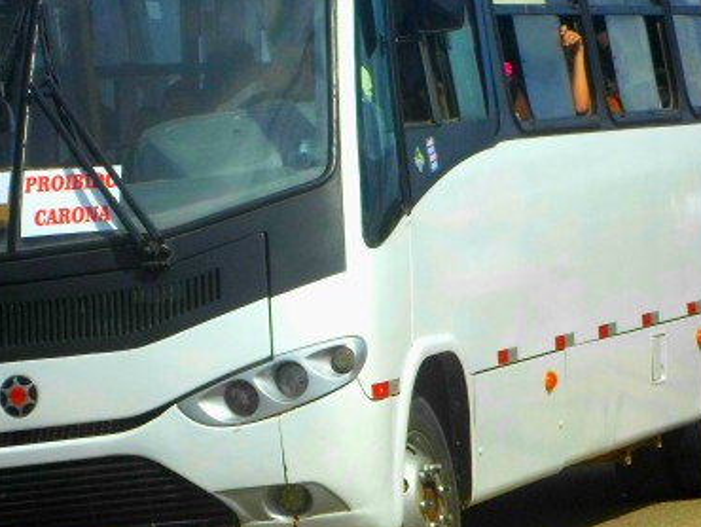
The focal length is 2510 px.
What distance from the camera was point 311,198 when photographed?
9.22 m

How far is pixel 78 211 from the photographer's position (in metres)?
9.29

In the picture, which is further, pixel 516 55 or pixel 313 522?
pixel 516 55

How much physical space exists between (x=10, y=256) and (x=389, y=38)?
178 cm

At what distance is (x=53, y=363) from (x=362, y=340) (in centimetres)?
113

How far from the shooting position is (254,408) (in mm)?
9061

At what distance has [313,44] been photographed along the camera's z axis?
31.3 feet

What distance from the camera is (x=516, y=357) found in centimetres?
1110

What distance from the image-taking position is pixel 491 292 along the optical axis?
10.8 metres

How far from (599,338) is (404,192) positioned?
2.64 meters

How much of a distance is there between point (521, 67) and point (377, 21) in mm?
2007

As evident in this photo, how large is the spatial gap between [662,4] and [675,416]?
2.29 m

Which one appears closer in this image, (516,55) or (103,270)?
(103,270)

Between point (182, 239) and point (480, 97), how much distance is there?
236 cm

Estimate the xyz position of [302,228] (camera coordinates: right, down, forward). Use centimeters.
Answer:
(-18, -13, 918)

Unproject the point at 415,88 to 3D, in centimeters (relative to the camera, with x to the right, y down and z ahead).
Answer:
(27, -72, 1026)

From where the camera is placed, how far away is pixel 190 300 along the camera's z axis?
9120 millimetres

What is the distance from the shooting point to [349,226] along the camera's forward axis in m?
9.25

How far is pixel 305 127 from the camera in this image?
370 inches

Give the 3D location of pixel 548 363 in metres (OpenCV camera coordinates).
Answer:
(0.90, 0.45, 11.50)
